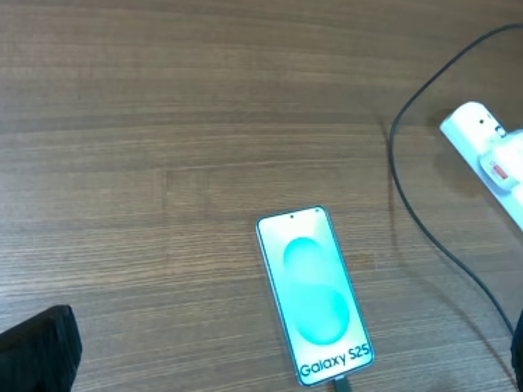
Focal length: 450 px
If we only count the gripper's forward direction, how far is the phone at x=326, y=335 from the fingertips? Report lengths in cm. 21.2 cm.
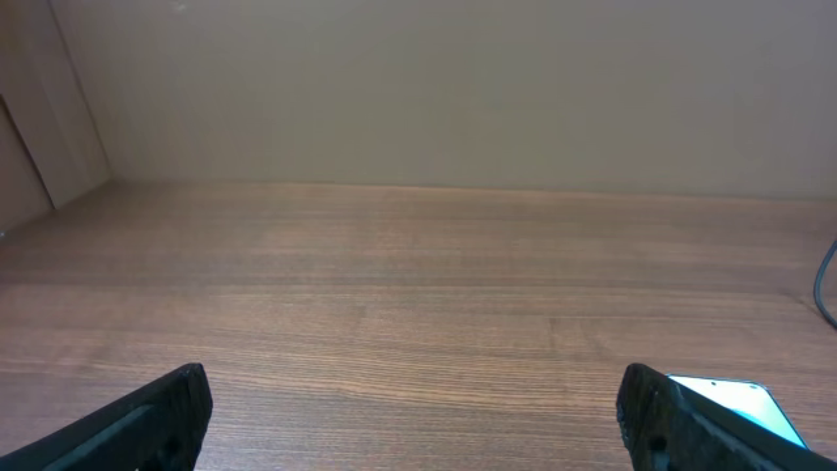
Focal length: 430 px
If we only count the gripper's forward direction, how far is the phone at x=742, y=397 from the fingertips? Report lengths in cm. 14.6 cm.
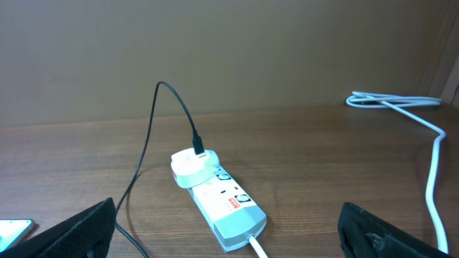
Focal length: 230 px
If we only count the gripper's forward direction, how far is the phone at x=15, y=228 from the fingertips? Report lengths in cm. 15.8 cm.
